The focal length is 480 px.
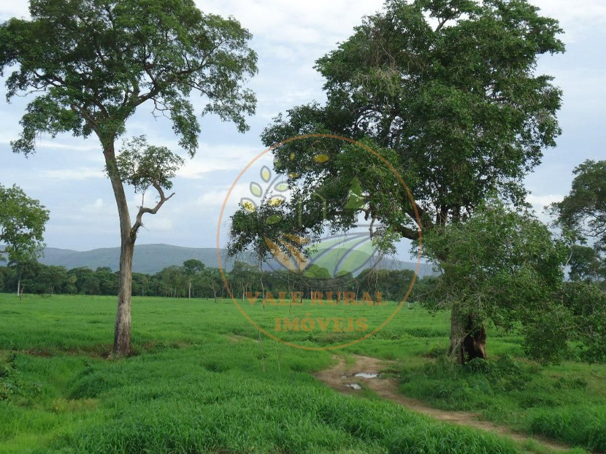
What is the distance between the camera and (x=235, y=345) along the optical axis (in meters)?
17.8

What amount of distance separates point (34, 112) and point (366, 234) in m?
10.4

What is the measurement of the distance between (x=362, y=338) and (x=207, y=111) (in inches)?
494

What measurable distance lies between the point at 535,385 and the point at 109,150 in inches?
576

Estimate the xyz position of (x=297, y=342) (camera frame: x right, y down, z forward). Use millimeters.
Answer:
(-214, 5075, 21010)

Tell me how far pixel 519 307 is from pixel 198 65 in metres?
13.0

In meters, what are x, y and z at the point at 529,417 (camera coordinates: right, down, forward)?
(4.08, 3.43, 8.54)

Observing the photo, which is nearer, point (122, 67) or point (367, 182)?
point (367, 182)

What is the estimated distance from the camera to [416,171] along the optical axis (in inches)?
515

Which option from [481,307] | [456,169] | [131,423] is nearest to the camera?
[131,423]

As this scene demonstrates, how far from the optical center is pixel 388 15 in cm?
1405

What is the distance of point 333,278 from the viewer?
41.6 ft

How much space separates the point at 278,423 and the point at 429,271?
21.1 ft

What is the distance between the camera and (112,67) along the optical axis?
16081 mm

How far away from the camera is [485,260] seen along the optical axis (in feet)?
34.9

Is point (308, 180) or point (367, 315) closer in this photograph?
point (308, 180)

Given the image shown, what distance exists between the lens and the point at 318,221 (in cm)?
1439

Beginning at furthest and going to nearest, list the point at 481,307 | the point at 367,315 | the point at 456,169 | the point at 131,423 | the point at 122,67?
the point at 367,315 > the point at 122,67 > the point at 456,169 > the point at 481,307 > the point at 131,423

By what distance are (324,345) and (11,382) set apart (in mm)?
12822

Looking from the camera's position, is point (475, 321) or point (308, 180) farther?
point (308, 180)

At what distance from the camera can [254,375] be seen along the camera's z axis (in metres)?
12.0

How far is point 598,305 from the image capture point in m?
10.7

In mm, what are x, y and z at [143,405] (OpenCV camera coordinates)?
(-2753, 3085, 8318)
